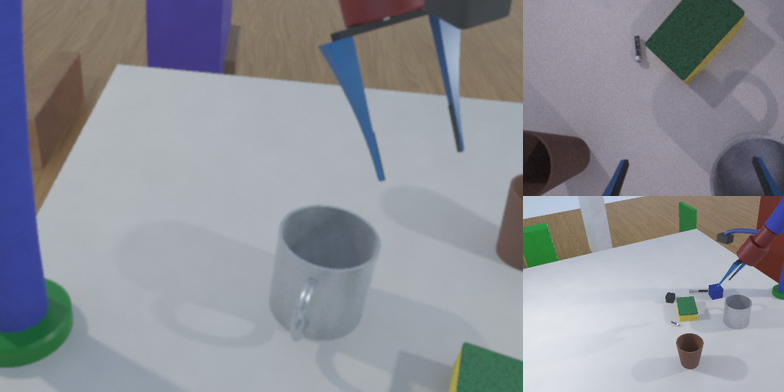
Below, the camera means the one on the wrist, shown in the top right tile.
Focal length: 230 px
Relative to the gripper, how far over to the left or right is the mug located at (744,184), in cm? Just about 7.2 centimetres right.
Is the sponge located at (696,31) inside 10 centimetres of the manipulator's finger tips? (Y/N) N
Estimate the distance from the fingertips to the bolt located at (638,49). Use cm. 23.0 centimetres.
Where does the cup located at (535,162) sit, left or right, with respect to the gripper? Left, as far as I can tell.
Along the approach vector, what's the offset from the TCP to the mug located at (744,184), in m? 0.113 metres forward.
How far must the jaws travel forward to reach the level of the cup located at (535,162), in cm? 14.2 centimetres more.
